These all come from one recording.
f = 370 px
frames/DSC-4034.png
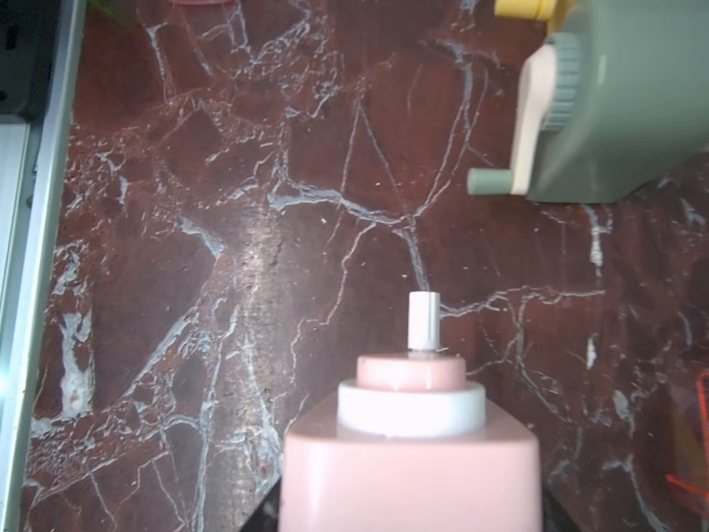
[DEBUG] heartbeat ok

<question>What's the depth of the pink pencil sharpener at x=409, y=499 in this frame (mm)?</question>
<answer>64 millimetres.</answer>
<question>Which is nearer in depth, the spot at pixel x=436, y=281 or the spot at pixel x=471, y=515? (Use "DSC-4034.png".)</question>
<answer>The spot at pixel x=471, y=515.</answer>
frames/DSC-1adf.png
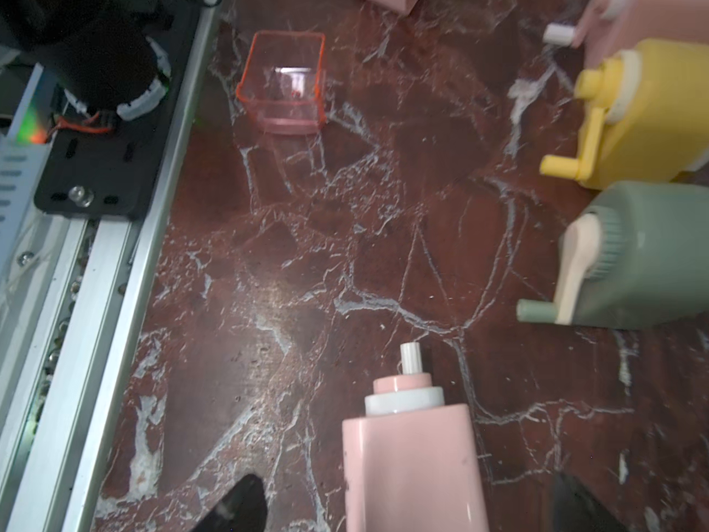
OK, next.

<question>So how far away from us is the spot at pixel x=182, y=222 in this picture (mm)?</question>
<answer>276 millimetres.</answer>
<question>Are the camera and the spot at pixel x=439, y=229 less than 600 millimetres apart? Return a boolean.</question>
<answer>True</answer>
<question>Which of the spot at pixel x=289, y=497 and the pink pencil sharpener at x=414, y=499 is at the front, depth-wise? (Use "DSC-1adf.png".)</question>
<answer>The pink pencil sharpener at x=414, y=499.</answer>
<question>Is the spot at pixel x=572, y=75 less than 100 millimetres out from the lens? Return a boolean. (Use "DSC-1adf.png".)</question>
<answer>False</answer>
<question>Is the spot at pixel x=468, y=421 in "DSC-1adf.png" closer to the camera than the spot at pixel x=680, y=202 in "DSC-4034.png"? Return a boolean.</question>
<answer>True</answer>
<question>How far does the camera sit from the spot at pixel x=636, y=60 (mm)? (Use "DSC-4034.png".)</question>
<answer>117 millimetres.</answer>
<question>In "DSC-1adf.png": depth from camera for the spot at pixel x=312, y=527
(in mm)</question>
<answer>205 millimetres.</answer>
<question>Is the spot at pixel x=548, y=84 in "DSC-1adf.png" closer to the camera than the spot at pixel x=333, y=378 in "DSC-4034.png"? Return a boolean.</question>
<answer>False</answer>
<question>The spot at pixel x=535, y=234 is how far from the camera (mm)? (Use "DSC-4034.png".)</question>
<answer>193 millimetres.</answer>
